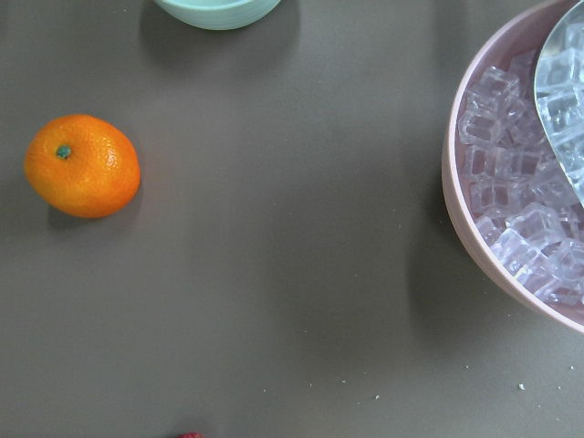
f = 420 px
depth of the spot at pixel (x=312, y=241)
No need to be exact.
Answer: ~0.32 m
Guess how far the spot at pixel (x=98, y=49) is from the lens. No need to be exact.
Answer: ~0.36 m
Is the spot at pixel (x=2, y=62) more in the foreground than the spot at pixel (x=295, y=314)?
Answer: no
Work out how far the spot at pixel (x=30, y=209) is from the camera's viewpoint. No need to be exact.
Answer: ~0.33 m
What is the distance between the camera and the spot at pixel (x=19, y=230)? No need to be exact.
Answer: ~0.33 m
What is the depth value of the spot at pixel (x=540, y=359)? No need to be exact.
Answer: ~0.29 m
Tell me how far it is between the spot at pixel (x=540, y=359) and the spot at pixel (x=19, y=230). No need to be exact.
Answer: ~0.40 m
